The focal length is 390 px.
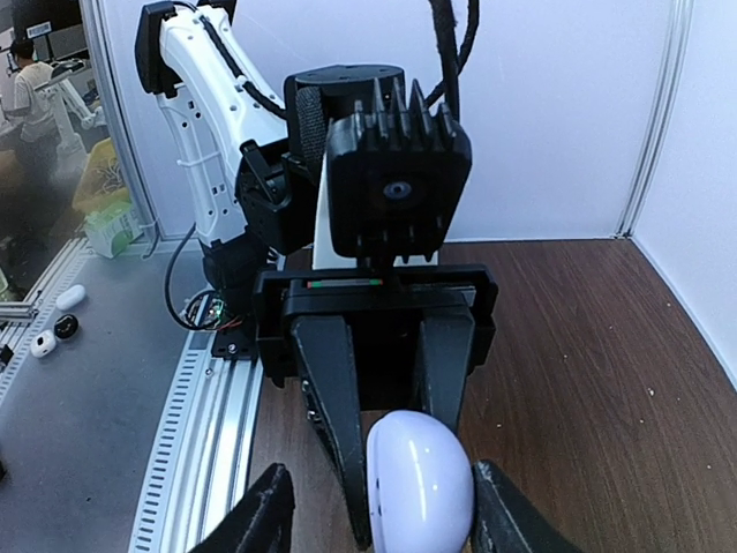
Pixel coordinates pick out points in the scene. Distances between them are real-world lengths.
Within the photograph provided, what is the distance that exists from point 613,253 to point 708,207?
22.0cm

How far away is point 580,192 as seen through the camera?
2.297 feet

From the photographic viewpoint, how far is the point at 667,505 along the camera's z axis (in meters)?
0.31

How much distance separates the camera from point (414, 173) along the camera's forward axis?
3.64 inches

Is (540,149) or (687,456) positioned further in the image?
(540,149)

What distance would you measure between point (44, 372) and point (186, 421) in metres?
0.30

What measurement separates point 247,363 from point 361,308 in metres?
0.41

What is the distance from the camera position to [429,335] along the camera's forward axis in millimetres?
134

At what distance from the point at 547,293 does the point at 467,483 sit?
570mm

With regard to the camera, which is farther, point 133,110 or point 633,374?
point 133,110

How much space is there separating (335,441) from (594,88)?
28.47 inches

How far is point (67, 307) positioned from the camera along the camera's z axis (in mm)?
573

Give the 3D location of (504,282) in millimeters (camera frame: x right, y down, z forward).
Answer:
(222, 10, 614)

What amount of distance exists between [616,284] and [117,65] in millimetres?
954

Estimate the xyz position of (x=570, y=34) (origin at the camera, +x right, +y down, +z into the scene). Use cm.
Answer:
(33.5, -40.3, 50.5)

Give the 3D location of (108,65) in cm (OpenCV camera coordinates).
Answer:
(-44.5, -35.8, 49.9)

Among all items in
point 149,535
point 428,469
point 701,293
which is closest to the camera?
point 428,469

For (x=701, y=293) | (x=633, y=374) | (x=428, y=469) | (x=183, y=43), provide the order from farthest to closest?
1. (x=701, y=293)
2. (x=633, y=374)
3. (x=183, y=43)
4. (x=428, y=469)

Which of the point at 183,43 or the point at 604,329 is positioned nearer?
the point at 183,43

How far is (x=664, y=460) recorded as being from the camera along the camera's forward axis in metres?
0.35

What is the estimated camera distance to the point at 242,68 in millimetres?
273

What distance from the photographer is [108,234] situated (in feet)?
2.21

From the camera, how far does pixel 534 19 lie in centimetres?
49.4
